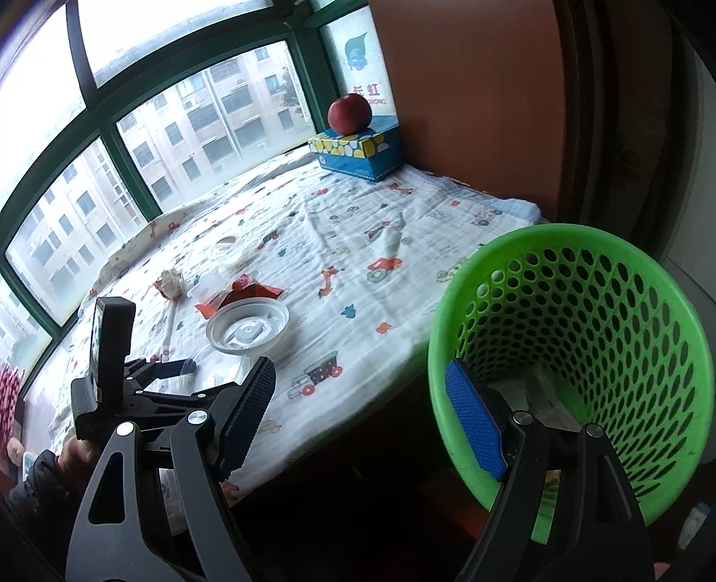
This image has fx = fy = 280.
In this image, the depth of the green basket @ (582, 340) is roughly 259 mm.
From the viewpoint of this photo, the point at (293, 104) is 714 mm away.
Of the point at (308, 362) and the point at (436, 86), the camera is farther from the point at (436, 86).
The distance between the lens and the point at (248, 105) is 640 mm.
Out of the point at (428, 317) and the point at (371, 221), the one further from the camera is the point at (371, 221).
